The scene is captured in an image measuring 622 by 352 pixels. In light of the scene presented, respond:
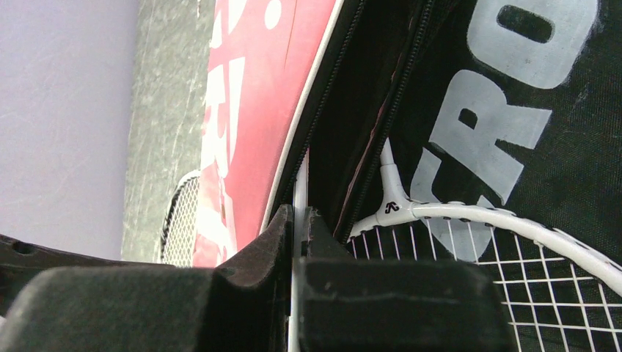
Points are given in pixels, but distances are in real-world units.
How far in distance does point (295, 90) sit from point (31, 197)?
1.962 ft

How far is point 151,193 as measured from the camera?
19.15 inches

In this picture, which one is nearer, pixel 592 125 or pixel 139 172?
pixel 592 125

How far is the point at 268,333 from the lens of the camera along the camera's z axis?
5.9 cm

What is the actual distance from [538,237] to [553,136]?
0.139 feet

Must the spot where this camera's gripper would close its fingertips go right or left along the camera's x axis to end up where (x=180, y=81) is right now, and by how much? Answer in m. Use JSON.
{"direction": "left", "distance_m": 0.180}

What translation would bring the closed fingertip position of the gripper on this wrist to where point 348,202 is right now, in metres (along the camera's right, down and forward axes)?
(0.022, -0.005, 0.010)

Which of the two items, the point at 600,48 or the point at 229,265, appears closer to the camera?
the point at 229,265

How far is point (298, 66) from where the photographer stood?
136 mm

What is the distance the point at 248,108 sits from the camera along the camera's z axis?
18.5 centimetres

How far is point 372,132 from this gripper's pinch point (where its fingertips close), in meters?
0.05

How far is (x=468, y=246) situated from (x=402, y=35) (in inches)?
4.10

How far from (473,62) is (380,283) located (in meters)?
0.15

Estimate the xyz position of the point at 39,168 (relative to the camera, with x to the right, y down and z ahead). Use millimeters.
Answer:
(-459, -10, 521)

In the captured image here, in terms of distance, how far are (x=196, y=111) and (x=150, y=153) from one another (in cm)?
16.8

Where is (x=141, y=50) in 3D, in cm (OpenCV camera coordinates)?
(-31.6, -22.3, 56.8)

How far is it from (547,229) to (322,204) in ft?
0.31

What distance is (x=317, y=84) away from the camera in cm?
13.1

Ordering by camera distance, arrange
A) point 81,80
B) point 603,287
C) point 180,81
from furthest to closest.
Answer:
point 81,80 → point 180,81 → point 603,287

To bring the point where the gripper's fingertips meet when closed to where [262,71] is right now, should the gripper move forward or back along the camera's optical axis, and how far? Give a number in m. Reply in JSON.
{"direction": "forward", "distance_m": 0.020}

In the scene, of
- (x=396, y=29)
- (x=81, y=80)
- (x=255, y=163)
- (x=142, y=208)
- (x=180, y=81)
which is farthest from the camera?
(x=81, y=80)

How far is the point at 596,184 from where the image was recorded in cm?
11.9

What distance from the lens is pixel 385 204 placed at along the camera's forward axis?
0.540ft

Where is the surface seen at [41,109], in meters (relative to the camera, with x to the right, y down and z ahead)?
(-0.456, -0.108, 0.521)

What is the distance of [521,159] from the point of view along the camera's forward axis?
13.8cm

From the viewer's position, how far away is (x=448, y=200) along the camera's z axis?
16.2 centimetres
